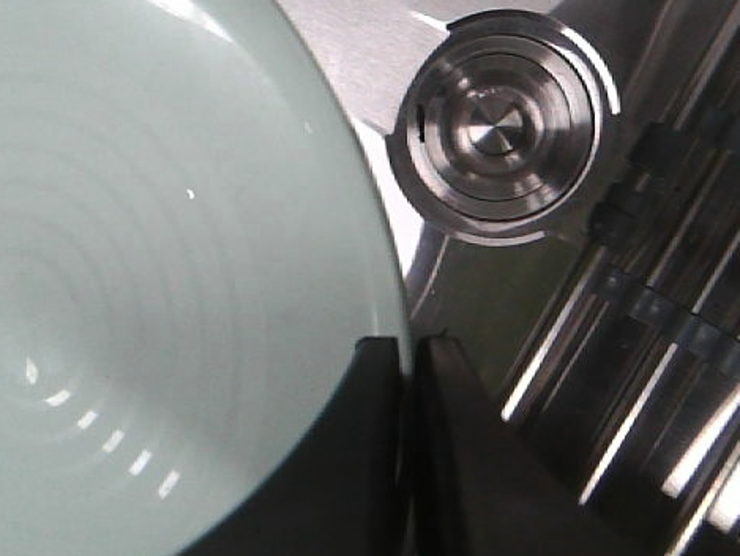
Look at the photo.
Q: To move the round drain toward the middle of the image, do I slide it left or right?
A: left
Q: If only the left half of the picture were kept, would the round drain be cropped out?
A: yes
